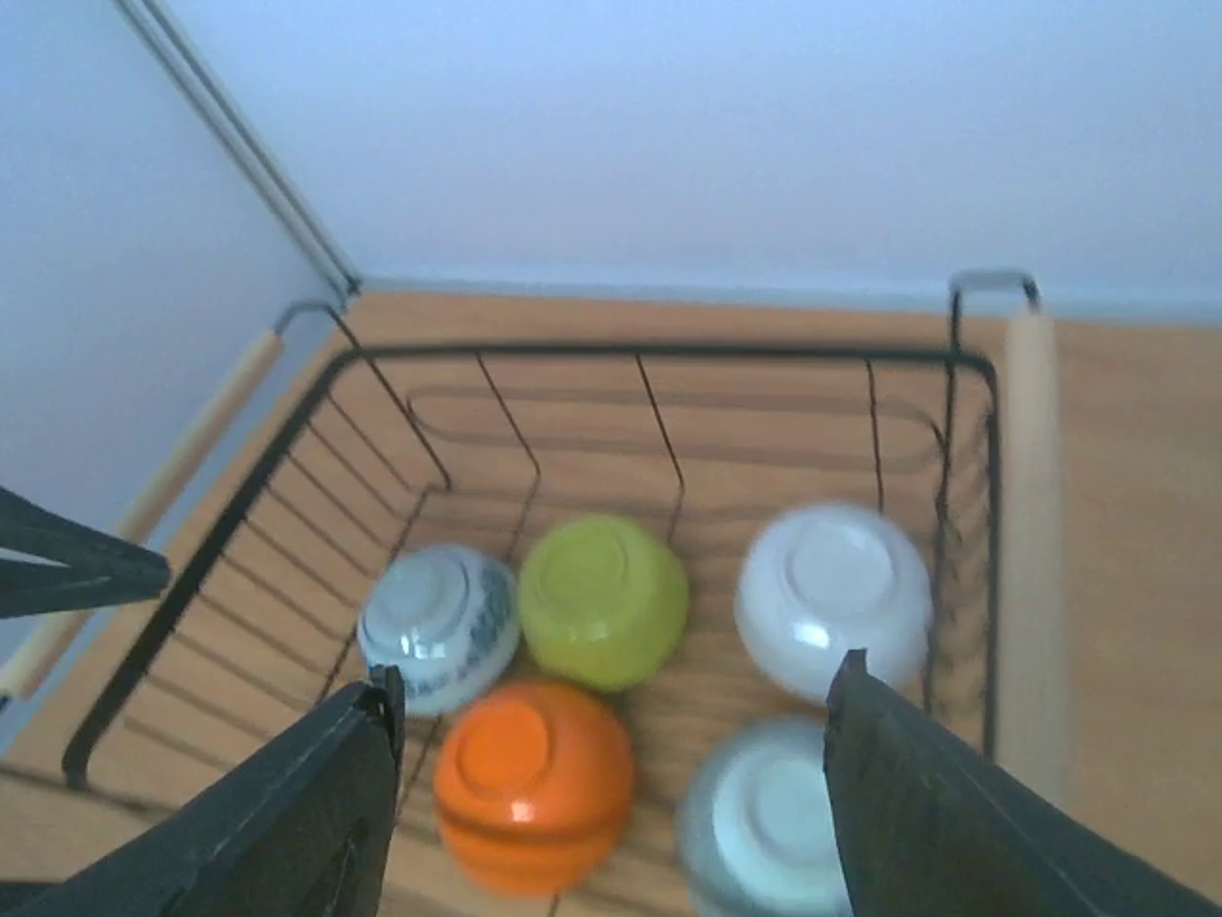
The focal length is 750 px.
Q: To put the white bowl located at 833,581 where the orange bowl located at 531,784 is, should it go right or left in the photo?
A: left
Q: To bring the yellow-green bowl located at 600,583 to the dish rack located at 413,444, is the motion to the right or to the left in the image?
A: left
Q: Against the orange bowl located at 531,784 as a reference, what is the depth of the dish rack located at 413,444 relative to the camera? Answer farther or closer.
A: farther
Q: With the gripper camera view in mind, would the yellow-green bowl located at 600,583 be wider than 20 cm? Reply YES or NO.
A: NO
